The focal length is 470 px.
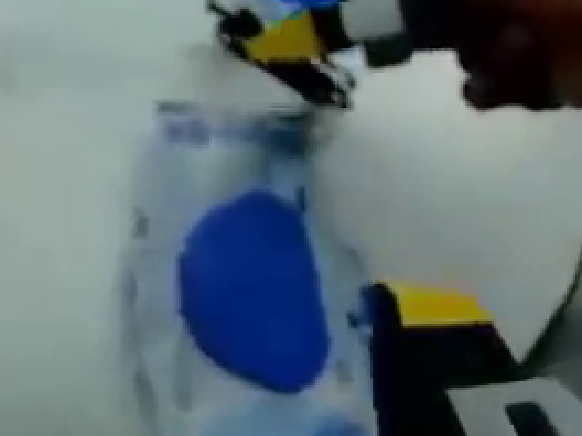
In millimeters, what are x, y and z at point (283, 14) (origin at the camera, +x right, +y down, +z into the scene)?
(-1, -170, 374)

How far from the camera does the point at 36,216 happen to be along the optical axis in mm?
205

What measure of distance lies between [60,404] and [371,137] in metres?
0.28

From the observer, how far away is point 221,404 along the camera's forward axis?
19.6 centimetres

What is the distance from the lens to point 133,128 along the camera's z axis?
0.26 meters

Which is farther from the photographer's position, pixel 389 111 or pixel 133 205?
pixel 389 111

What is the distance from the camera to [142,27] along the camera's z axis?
0.32 m

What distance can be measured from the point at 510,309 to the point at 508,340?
0.083 ft

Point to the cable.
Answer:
(327,75)

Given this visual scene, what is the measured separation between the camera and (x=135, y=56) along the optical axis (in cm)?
29.6

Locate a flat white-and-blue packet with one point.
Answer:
(248,309)

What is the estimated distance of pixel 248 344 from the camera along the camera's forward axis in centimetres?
21.4

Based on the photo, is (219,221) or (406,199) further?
(406,199)

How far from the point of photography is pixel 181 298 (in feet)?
0.70

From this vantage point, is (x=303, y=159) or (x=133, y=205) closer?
(x=133, y=205)

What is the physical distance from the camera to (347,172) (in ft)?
1.05

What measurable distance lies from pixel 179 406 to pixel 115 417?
27 millimetres

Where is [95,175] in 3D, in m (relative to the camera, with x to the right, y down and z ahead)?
(-0.103, -0.021, 0.233)

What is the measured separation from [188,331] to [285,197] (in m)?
0.10
